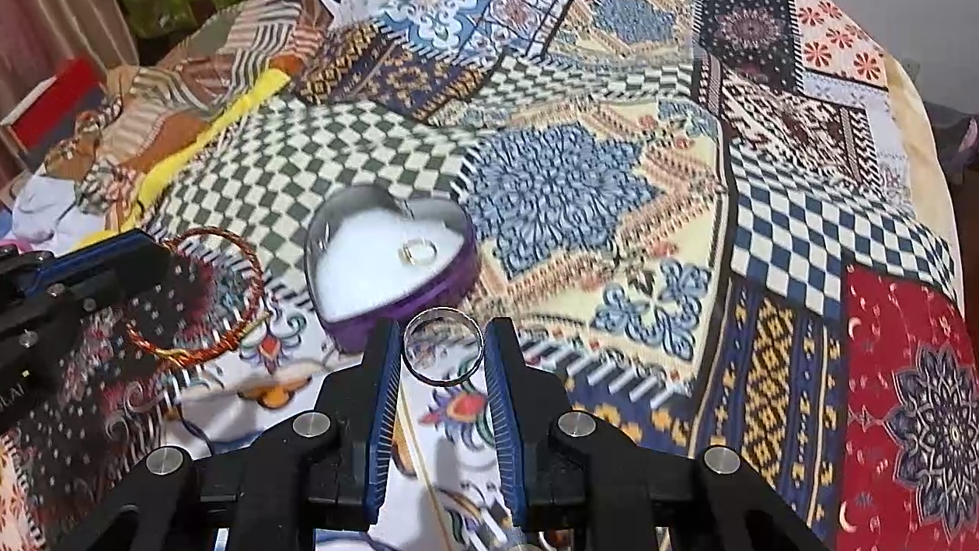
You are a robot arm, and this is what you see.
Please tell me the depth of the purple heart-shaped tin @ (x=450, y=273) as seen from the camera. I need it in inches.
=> About 9.8 inches.
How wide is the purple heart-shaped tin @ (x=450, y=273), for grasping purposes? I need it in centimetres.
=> About 9.6 centimetres.
